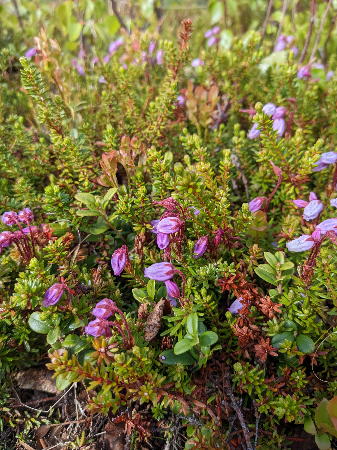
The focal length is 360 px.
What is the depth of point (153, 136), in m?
0.170
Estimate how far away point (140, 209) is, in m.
0.136
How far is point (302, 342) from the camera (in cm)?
12.2
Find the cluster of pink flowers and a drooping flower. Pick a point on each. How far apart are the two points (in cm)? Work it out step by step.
Cluster of pink flowers: at (105, 324), depth ≈ 11.1 cm
Drooping flower: at (160, 271), depth ≈ 11.5 cm
Offset in the image plane ≈ 2.3 cm
Depth offset = 11.5 - 11.1 = 0.4 cm
Distance = √(offset in the image plane² + depth offset²) = √(2.3² + 0.4²) = 2.3 cm
